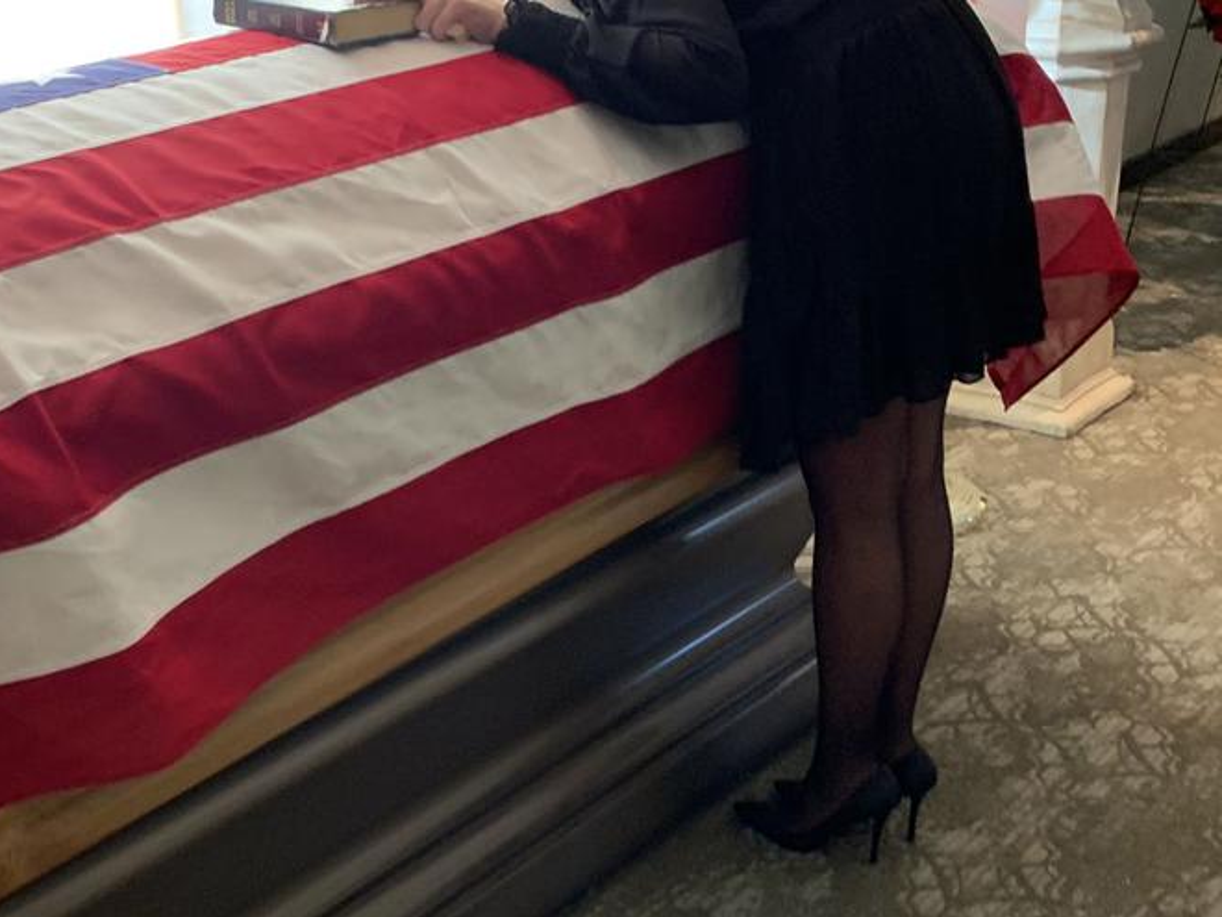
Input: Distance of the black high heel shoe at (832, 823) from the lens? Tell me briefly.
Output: The camera is 323 centimetres from the black high heel shoe at (832, 823).
